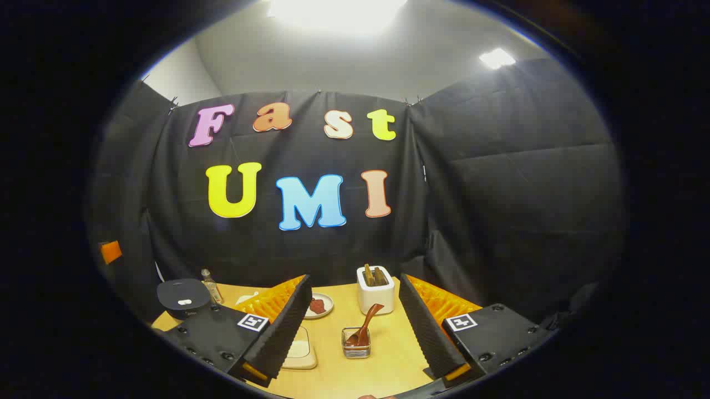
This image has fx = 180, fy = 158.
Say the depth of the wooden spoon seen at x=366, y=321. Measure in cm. 40.1
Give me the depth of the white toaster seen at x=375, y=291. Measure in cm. 55.6
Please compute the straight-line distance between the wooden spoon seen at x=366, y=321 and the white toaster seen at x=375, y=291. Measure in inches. 6.4
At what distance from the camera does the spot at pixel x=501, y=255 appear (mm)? 640
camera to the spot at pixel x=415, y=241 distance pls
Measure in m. 1.148
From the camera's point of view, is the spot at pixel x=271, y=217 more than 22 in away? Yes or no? Yes
